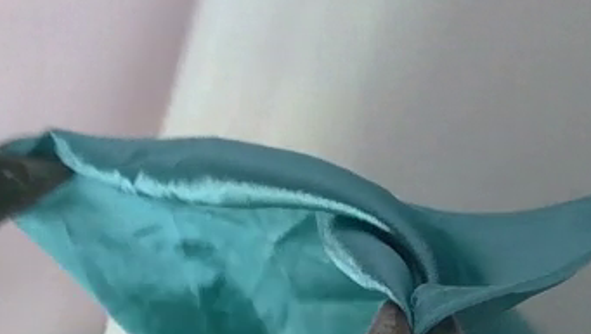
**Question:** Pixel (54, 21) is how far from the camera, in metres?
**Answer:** about 0.87 metres

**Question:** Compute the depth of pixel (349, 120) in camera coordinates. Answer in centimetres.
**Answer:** about 60 centimetres

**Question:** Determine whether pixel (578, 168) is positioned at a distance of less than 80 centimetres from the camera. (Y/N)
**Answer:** Y

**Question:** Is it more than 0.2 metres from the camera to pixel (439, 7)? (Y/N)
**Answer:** Y

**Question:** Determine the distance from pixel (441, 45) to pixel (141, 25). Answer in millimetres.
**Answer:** about 483 millimetres

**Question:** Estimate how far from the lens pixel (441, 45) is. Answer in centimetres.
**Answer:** about 54 centimetres

